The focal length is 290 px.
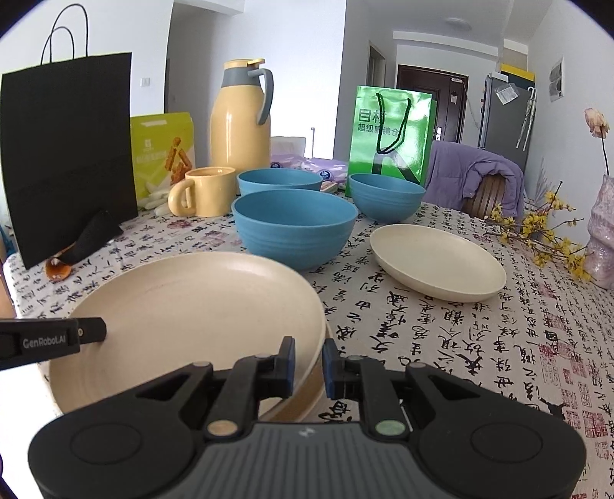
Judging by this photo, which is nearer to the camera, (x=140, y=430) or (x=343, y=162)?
(x=140, y=430)

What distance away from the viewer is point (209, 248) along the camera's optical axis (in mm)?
380

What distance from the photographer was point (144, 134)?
0.466 meters

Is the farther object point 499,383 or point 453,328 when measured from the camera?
point 453,328

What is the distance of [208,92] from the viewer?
306.5cm

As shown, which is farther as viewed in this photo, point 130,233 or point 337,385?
point 130,233

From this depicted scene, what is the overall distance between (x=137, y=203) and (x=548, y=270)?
0.844 meters

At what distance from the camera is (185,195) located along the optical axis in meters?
0.449

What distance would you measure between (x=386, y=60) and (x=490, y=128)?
2.103 meters

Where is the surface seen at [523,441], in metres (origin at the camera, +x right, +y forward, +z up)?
(0.048, 0.041, -0.036)

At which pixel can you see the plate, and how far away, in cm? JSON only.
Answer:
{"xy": [192, 307], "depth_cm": 21.3}

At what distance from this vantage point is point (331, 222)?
38.1cm

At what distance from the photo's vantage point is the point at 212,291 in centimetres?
22.5

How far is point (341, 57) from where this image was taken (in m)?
2.208

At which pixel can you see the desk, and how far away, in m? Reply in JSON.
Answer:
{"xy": [461, 345], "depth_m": 0.244}

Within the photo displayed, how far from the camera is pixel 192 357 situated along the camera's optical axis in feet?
0.586

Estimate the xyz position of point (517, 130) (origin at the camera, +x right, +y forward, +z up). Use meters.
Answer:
(2.166, 2.050, 1.522)

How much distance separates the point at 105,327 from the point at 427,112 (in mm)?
637

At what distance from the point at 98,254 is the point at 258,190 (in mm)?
271
